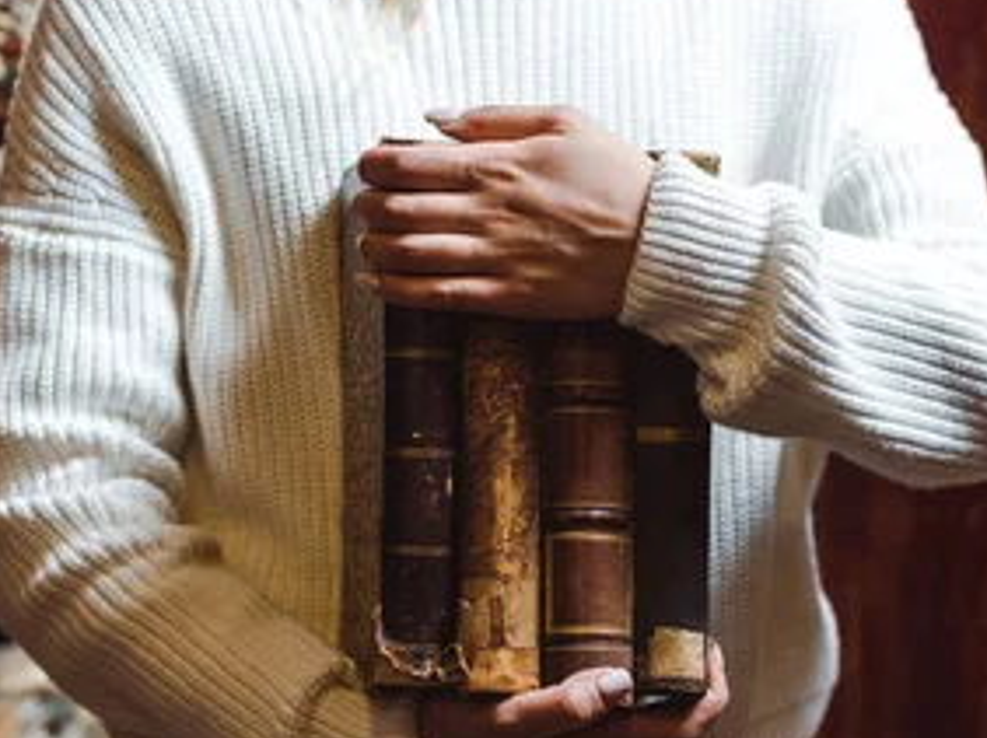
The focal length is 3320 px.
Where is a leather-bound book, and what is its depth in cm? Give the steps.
Position in the image: (418, 501)
Edges: (414, 683), (421, 313)
Size in pixels = √((421 - 414)² + (683 - 313)²) = 370 px
Physical size ≈ 17.1 cm
Distance from the camera = focal length × physical size / size in pixels = 3320 × 17.1 / 370 = 153.4 cm
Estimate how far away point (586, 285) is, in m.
1.515
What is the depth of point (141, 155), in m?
1.595
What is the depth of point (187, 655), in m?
1.574
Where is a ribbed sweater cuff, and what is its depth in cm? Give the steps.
Position in the image: (698, 257)
Edges: (680, 344), (712, 176)
Size in pixels = √((712 - 680)² + (344 - 176)²) = 171 px
Physical size ≈ 7.8 cm
Distance from the camera = focal length × physical size / size in pixels = 3320 × 7.8 / 171 = 151.4 cm
